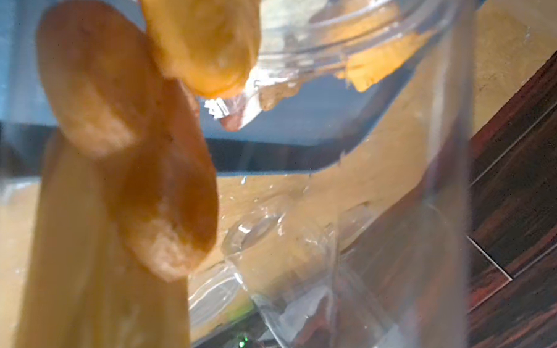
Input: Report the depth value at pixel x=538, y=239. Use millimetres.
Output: 591
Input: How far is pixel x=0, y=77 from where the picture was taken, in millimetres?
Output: 92
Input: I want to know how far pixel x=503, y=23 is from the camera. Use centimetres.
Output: 33.8
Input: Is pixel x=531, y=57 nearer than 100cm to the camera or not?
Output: Yep
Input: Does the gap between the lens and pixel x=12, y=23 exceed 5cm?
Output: Yep
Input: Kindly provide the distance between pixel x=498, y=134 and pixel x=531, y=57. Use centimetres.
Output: 15.3
